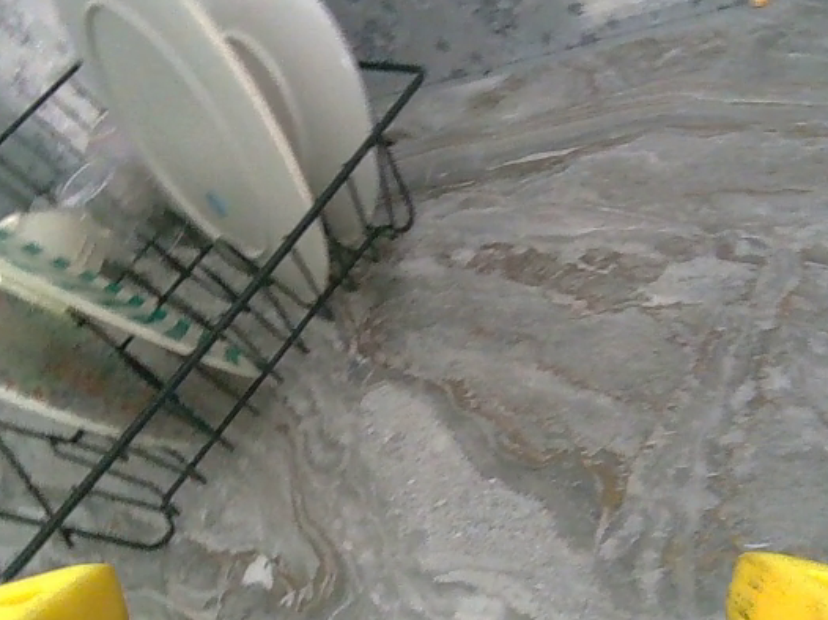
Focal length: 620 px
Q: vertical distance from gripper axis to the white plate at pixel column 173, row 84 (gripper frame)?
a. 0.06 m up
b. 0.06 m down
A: a
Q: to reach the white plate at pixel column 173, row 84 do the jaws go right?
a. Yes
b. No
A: b
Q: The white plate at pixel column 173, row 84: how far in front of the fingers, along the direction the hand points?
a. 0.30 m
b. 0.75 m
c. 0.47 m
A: a
